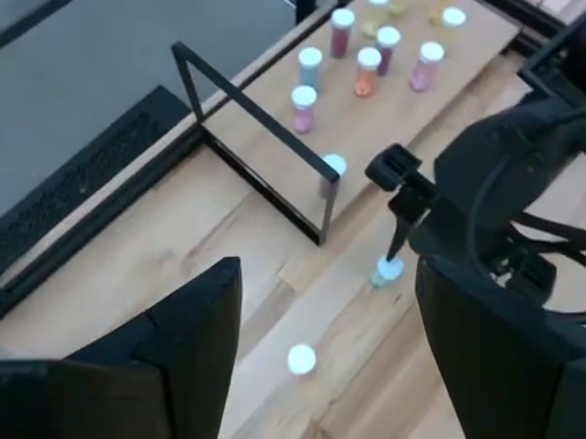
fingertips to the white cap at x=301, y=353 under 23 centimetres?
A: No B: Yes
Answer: A
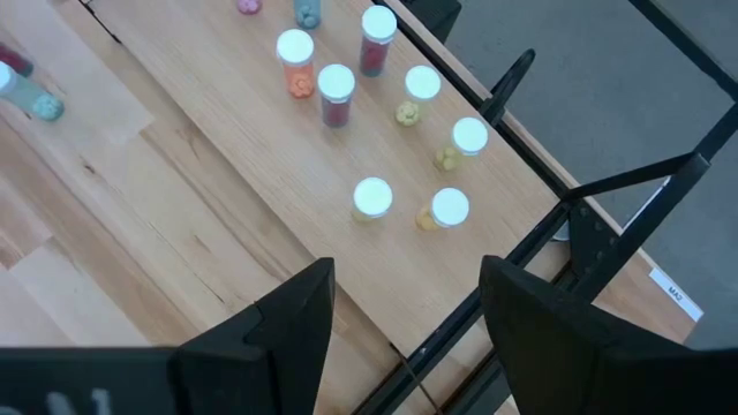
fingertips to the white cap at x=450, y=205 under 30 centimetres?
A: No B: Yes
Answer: B
